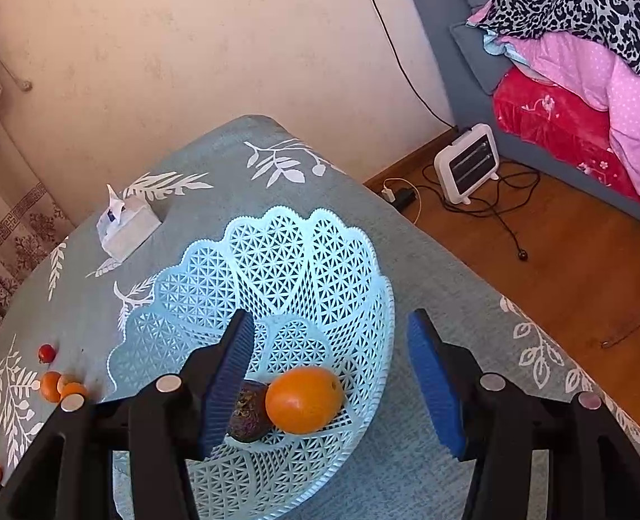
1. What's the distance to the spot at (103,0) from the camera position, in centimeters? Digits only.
75.5
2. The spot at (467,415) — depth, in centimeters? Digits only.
7.1
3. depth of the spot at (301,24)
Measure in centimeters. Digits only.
107.0
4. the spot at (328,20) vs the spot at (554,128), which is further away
spot at (328,20)
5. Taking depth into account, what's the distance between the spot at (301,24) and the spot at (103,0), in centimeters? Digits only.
76.8
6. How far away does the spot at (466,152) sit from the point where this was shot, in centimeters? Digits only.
118.1
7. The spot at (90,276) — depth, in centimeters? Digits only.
47.1
